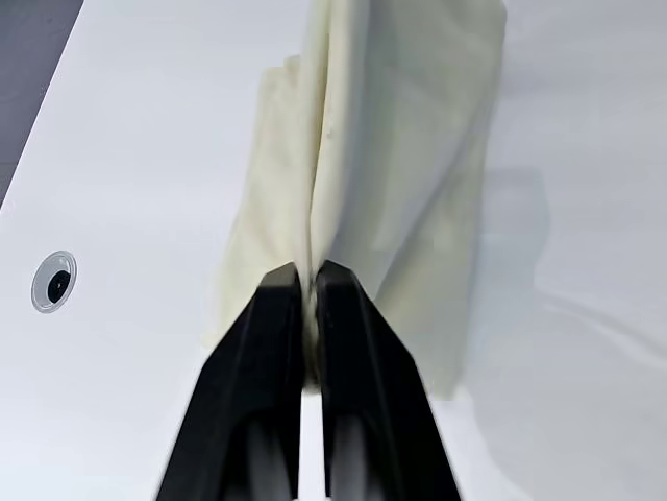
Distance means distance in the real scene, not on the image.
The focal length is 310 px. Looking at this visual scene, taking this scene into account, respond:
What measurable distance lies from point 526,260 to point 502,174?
56mm

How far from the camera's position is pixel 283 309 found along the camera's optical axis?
0.227 feet

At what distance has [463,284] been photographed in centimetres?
18.5

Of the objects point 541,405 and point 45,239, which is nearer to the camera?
point 541,405

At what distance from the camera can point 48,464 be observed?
0.262 m

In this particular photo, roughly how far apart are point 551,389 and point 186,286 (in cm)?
25.9

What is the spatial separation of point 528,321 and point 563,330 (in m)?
0.016

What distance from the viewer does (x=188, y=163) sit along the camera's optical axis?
0.295 meters

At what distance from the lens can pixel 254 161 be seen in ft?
0.843

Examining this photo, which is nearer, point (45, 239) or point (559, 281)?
point (559, 281)

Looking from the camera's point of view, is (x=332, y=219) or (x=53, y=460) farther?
(x=53, y=460)

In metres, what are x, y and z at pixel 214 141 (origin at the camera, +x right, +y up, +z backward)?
(-0.110, 0.114, -0.290)

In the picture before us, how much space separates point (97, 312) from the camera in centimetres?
28.9

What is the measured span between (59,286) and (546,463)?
1.385 feet

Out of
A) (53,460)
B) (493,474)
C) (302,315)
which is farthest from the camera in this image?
(53,460)

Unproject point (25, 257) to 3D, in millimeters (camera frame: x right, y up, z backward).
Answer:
(-342, 9, -347)

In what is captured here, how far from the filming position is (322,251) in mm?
86

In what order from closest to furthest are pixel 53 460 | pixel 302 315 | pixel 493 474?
pixel 302 315 < pixel 493 474 < pixel 53 460

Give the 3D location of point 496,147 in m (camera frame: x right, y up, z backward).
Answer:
(0.103, 0.075, -0.201)

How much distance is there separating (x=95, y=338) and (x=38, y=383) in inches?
3.16

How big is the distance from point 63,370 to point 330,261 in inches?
13.12

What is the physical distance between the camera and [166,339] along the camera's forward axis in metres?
0.255

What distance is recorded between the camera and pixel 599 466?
0.498 ft
